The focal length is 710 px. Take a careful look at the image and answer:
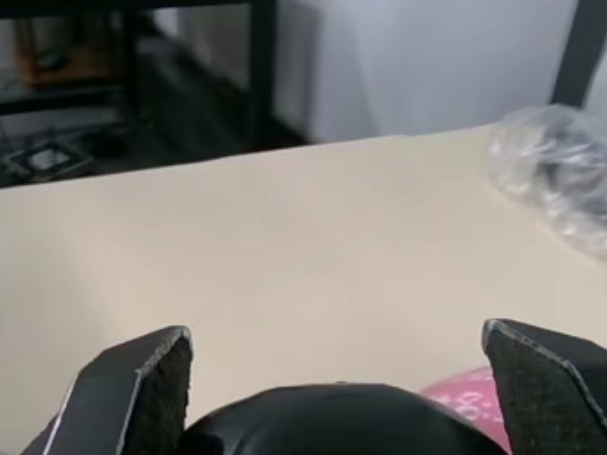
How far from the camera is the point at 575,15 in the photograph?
40.37 inches

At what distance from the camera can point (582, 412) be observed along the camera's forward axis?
7.0 centimetres

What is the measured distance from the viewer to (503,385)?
0.093 m

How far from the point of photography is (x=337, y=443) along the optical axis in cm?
7.5

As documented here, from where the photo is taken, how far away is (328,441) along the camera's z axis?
7.5 cm

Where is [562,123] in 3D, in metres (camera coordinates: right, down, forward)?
(0.286, -0.114, 0.804)

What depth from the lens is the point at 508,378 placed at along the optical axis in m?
0.092

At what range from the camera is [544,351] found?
0.079m

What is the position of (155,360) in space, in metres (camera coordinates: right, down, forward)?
(-0.017, 0.015, 0.078)

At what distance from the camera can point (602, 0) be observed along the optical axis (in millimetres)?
990

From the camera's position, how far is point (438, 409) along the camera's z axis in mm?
85

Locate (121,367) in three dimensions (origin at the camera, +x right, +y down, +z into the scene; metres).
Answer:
(-0.020, 0.015, 0.075)
